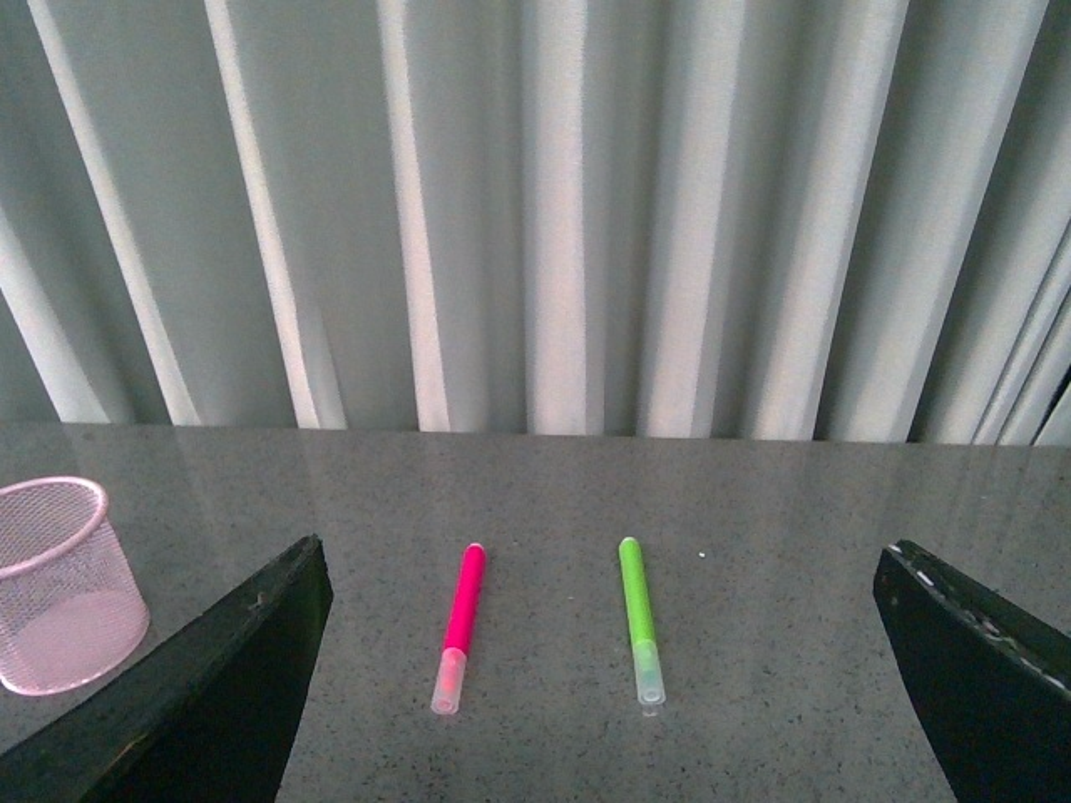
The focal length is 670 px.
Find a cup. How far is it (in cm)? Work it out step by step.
Pixel: (62, 583)
Edges: (74, 477), (74, 688)
Apparent span = 688 - 477 = 211 px
Physical span: about 12.6 cm
Depth = focal length * physical span / apparent span = 670 * 12.6 / 211 = 40.0 cm
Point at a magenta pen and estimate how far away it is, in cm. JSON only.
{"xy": [461, 624], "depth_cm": 42.7}
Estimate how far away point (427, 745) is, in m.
0.365
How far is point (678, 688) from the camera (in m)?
0.396
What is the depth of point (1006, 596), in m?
0.466
